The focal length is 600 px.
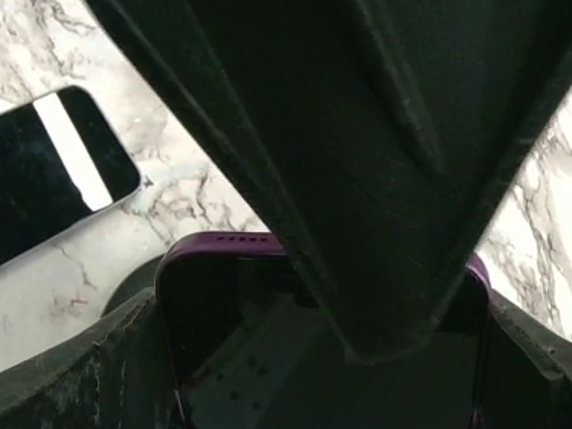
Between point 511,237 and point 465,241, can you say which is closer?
point 465,241

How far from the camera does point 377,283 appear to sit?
0.277 feet

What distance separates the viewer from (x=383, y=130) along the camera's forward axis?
0.073 meters

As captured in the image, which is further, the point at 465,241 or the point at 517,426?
the point at 517,426

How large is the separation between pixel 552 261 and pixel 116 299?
13.90 inches

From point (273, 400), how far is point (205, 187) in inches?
9.86

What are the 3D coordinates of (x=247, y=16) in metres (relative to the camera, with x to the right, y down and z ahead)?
(-0.004, -0.022, 0.067)

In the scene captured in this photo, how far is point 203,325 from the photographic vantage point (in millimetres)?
132

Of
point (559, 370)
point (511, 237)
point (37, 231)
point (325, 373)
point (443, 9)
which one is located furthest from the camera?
point (511, 237)

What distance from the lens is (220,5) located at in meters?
0.066

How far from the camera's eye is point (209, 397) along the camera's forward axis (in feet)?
0.462

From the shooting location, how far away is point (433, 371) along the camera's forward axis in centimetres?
12.9

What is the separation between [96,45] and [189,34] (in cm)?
32.7

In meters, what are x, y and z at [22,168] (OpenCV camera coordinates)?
(-0.139, -0.024, 0.331)

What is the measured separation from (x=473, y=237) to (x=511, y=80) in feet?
0.073

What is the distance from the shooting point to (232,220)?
382mm

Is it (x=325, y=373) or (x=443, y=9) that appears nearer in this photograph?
(x=443, y=9)

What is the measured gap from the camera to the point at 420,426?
0.136m

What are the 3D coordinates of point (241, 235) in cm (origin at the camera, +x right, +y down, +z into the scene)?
(-0.9, 0.4, 12.4)

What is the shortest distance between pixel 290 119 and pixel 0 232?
0.289 metres

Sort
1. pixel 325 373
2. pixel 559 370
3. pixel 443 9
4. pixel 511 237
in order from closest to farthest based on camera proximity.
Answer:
pixel 443 9, pixel 559 370, pixel 325 373, pixel 511 237

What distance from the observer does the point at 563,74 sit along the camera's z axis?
6.5 centimetres

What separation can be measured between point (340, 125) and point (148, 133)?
31.2 cm
